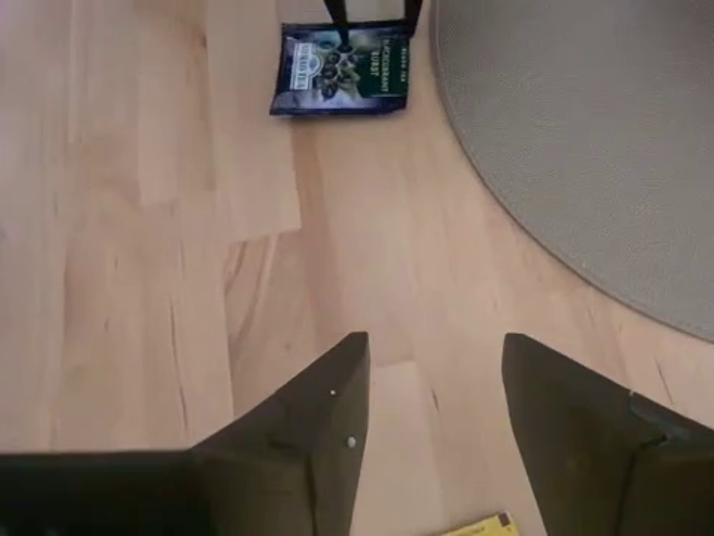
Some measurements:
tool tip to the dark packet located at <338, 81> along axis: 20 centimeters
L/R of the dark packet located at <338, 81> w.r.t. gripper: left
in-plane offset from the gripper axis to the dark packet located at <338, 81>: 4 centimeters left, then 6 centimeters up
